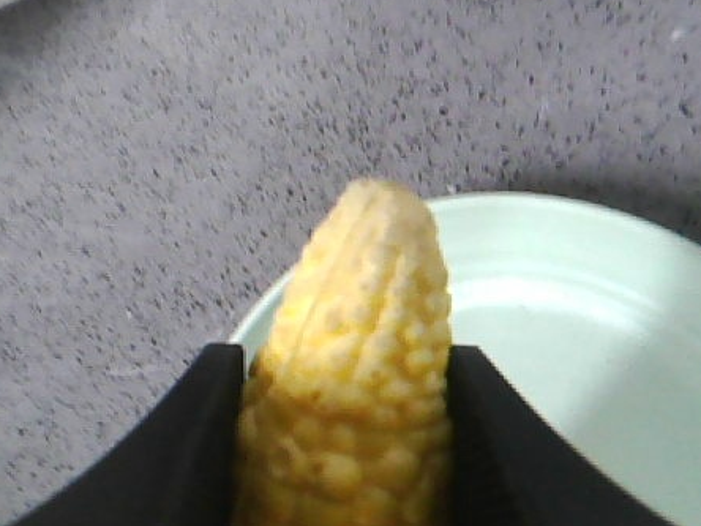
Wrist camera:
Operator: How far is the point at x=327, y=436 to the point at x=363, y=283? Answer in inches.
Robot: 0.8 inches.
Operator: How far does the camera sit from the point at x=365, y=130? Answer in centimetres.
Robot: 25.8 centimetres.
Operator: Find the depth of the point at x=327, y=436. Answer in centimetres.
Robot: 9.2 centimetres.
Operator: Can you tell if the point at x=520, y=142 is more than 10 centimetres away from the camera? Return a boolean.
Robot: True
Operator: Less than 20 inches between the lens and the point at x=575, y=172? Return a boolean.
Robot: True
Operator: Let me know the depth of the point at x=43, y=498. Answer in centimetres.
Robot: 29.9 centimetres.
